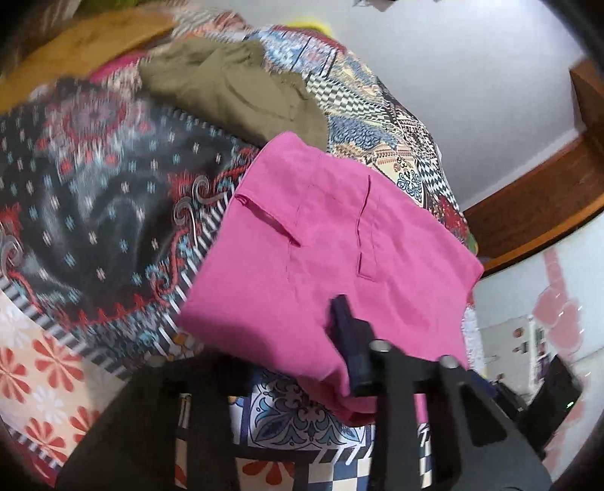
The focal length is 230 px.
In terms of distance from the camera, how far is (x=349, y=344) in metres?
0.083

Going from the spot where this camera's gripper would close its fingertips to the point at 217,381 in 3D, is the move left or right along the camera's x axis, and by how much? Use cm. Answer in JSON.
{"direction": "left", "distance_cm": 2.8}

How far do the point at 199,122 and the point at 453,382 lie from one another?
0.285 m

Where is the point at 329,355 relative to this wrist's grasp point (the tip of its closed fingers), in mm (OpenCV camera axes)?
(10, 7, -52)

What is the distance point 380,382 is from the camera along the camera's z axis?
0.064 meters

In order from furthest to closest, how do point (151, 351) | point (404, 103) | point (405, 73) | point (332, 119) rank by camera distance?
point (404, 103), point (405, 73), point (332, 119), point (151, 351)

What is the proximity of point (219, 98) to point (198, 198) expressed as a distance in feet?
0.418

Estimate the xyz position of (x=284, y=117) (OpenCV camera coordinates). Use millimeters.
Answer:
(-23, -159, 262)

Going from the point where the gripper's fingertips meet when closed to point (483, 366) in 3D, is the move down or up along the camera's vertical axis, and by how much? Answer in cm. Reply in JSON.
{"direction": "down", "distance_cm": 19.6}

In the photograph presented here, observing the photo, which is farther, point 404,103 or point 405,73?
point 404,103

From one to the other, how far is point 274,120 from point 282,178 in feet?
0.471

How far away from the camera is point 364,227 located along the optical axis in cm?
16.8

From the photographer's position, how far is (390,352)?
0.075m

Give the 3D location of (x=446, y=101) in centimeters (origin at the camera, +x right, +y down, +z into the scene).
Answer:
(102.2, -101.1, 118.4)

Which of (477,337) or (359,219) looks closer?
(359,219)

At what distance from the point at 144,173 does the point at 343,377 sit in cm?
16.4

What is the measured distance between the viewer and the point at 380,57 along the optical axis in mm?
1045

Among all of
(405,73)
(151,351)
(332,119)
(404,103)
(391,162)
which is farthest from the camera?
(404,103)

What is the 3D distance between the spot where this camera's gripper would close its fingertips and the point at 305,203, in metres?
0.064

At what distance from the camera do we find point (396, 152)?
1.003 ft

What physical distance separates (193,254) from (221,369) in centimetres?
9.7

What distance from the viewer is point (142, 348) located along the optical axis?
0.353 feet

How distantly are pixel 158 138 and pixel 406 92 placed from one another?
166.1 centimetres

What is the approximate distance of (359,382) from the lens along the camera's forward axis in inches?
2.58

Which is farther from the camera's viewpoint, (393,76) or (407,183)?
(393,76)

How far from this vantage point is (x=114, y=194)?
109 millimetres

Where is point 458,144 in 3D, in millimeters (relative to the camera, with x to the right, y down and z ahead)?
(1284, -816, 1469)
